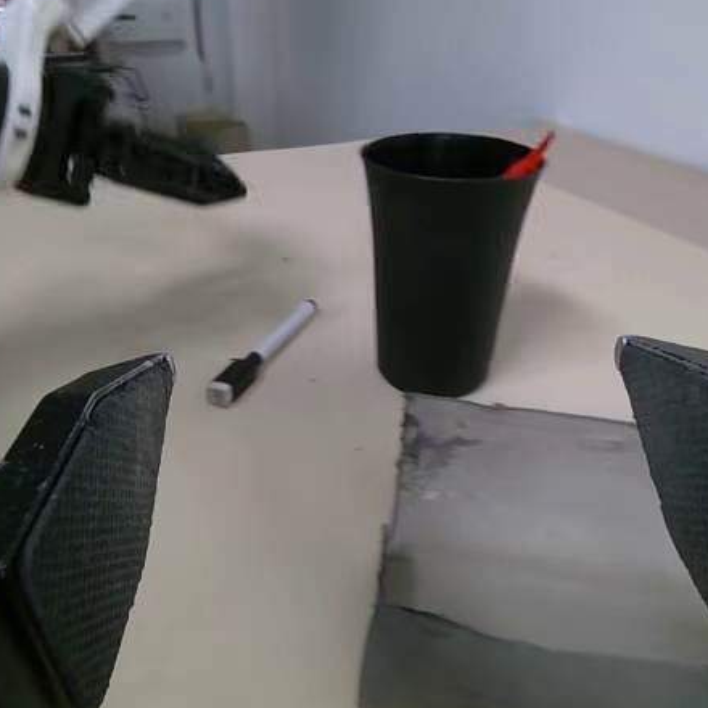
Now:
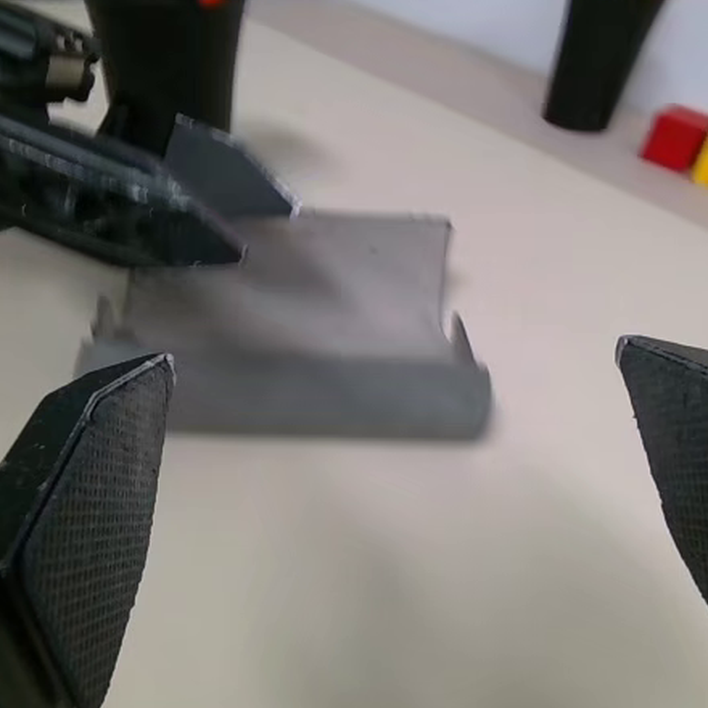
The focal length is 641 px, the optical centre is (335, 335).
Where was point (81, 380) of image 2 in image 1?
on the gripper
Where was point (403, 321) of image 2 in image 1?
out of view
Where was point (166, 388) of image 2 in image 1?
on the gripper
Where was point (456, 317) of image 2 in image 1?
out of view
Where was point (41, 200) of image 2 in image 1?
moved
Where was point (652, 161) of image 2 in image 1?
out of view
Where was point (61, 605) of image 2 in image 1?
on the gripper
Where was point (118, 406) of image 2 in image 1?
on the gripper
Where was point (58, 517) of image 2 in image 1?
on the gripper
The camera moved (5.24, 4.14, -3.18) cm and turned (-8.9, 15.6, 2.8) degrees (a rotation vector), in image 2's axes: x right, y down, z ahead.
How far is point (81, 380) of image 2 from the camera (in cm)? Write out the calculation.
Match in image 1: it moves with the camera, so can't triangulate
Depth by eye ≈ 8.2 cm
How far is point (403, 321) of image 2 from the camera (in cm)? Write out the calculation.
Match in image 1: out of view, so can't triangulate
Depth by eye ≈ 30.4 cm
